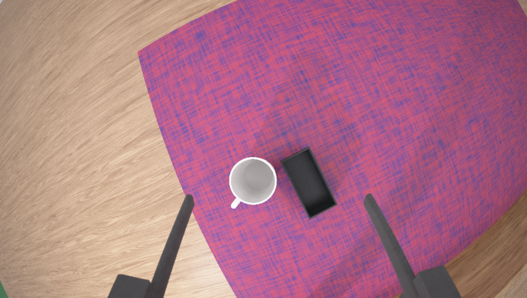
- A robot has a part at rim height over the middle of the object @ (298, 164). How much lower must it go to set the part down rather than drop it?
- roughly 53 mm
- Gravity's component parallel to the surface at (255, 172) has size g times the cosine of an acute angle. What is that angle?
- roughly 90 deg
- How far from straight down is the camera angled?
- roughly 4 deg
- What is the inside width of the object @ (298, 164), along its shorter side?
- roughly 54 mm
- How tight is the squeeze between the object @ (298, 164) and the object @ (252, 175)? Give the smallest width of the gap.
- roughly 16 mm
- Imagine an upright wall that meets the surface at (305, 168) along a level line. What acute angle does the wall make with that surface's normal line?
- roughly 0 deg
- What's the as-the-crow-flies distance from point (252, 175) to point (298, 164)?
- roughly 96 mm
